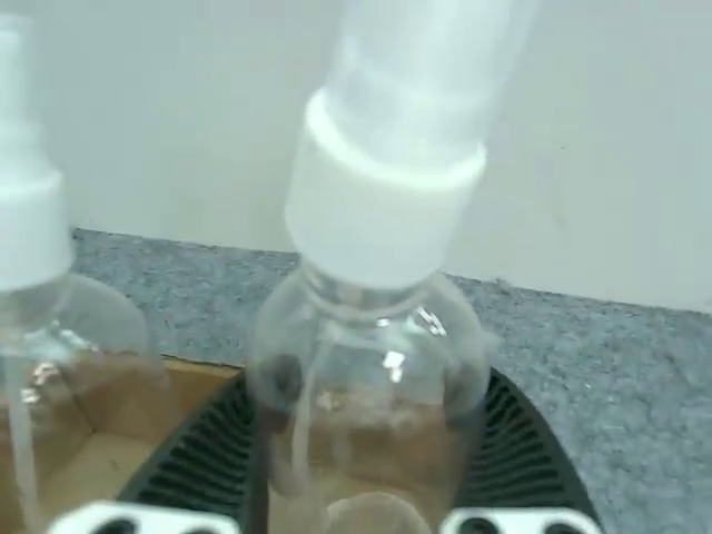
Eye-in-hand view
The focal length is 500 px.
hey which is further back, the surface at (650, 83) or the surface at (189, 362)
the surface at (650, 83)
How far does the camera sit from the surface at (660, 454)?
18.4 centimeters
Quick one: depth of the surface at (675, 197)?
21.8 centimeters
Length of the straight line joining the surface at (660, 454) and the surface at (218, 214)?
22.7 centimeters
